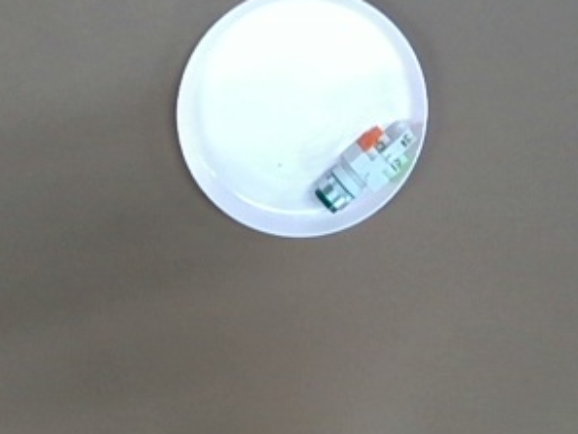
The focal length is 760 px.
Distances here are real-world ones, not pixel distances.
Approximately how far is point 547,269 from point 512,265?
0.03 meters

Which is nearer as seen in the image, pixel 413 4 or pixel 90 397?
pixel 413 4

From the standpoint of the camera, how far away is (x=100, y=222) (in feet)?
1.92

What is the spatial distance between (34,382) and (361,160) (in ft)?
1.07

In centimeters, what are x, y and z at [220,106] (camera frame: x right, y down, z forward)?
(-5.1, -8.3, 56.1)

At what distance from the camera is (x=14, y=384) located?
2.026 ft

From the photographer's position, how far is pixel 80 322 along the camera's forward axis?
1.989ft

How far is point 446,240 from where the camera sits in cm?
60.9

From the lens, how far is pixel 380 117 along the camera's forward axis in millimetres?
574

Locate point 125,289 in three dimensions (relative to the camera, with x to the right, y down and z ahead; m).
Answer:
(-0.132, 0.058, 0.601)

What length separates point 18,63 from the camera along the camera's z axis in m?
0.55

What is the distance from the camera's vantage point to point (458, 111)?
580 millimetres

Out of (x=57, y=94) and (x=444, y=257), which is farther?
(x=444, y=257)

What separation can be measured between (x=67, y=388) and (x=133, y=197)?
0.18 meters

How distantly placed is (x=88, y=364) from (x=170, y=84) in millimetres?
243

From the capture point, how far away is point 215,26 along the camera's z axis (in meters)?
0.53

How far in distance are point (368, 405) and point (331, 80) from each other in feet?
0.92

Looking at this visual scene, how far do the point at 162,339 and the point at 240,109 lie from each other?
0.657 feet

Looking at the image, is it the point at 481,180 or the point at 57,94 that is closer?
the point at 57,94

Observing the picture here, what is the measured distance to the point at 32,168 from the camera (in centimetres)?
56.8

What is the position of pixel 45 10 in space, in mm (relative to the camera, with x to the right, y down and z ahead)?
(-176, -149, 536)
